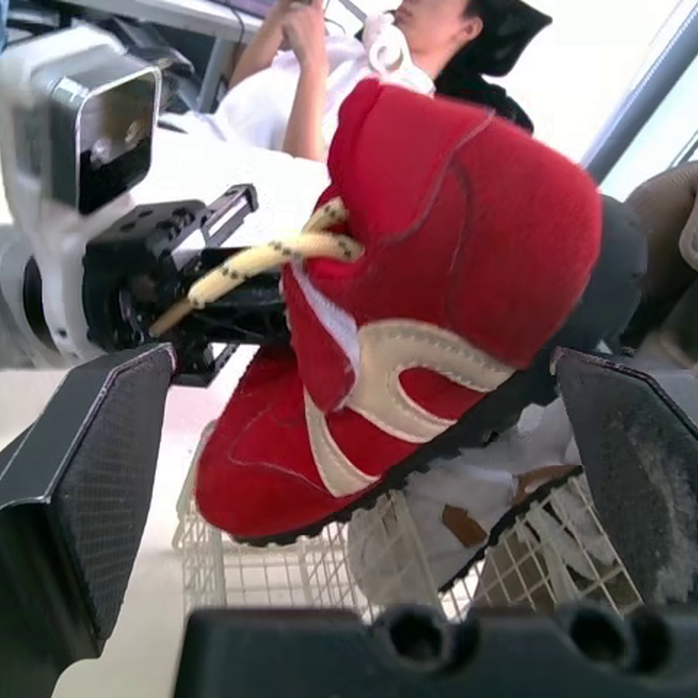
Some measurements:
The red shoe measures 55 millimetres across.
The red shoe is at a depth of 113 millimetres.
